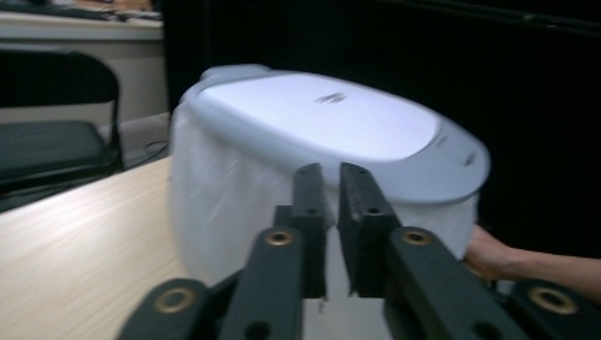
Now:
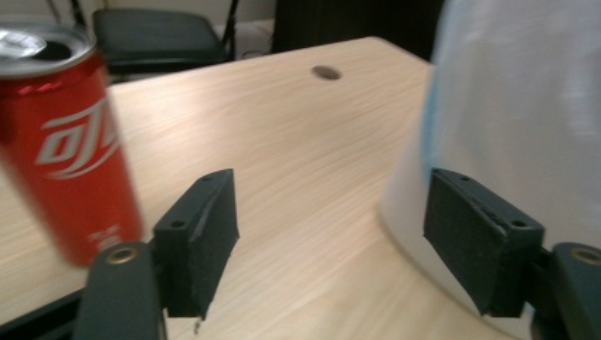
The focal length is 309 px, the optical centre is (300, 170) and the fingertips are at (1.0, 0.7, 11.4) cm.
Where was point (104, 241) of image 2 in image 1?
out of view
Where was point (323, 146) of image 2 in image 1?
[175, 251]
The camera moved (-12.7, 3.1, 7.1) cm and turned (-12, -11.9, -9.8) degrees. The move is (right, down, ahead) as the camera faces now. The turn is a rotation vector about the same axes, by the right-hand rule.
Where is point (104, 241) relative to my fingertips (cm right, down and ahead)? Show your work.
Same point in image 1: out of view, so can't triangulate
Estimated depth: about 19.9 cm
Right of the camera: about -12.8 cm
Down from the camera: about 4.6 cm
From the fingertips = (right, down, depth) - fingertips = (-12.8, 4.6, 19.9) - (1.0, 0.7, 11.4) = (-13.8, 3.9, 8.5) cm
Between the fingers? no
